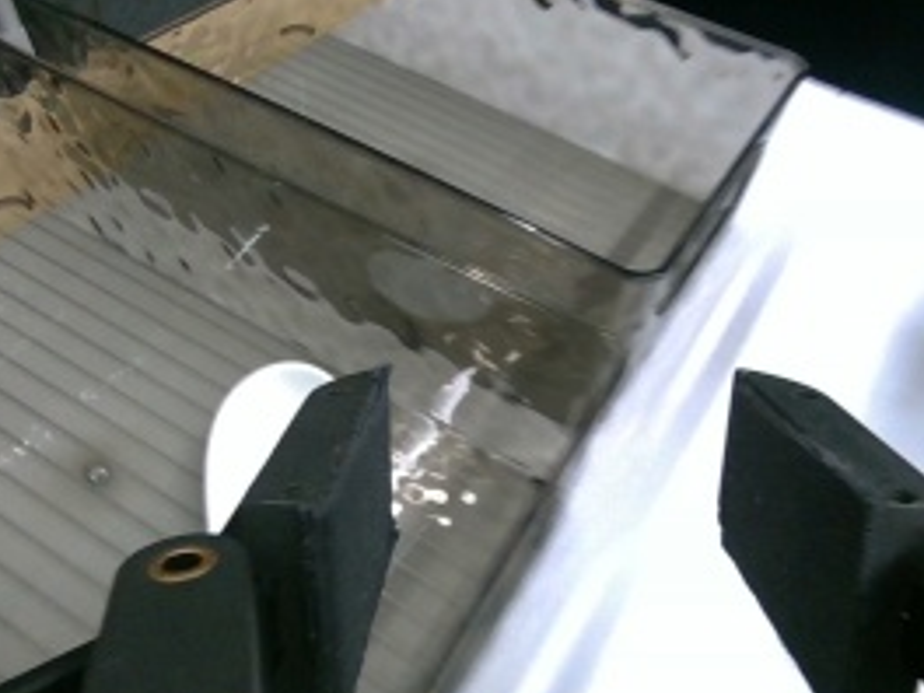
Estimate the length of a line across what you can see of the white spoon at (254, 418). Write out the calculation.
Physical span: about 4.7 cm
Edges: (204, 488), (297, 361)
Apparent span = sqrt((297 - 204)^2 + (488 - 361)^2) = 157 px
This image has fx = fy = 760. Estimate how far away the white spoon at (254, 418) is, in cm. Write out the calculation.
Distance = focal length * physical span / apparent span = 760 * 4.7 / 157 = 22.8 cm
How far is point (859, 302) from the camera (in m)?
0.321
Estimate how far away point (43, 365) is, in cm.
25.6
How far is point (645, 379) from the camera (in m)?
0.284
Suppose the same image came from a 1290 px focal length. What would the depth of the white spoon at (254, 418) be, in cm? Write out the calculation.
Distance = focal length * physical span / apparent span = 1290 * 4.7 / 157 = 38.6 cm
